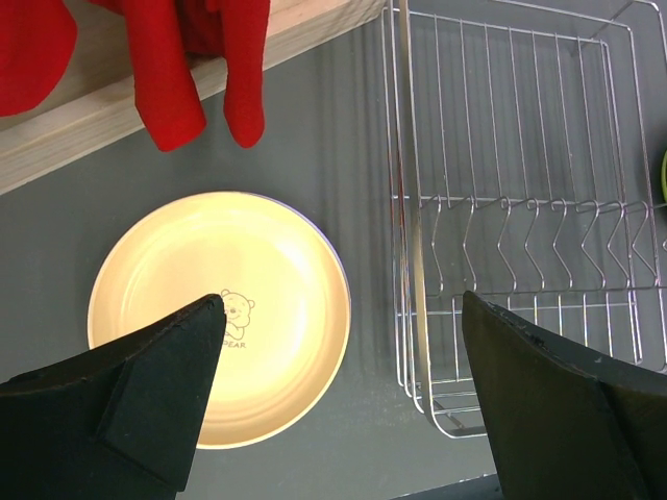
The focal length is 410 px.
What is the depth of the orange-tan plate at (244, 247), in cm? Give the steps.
Real size ≈ 20.0 cm
Edge pixels: (135, 224), (321, 396)
Size in pixels = √((321 - 135)² + (396 - 224)²) = 253 px
Depth = focal length × real size / size in pixels = 410 × 20.0 / 253 = 32.4 cm
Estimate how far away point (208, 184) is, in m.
0.363
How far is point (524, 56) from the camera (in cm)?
46.7
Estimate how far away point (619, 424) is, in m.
0.063
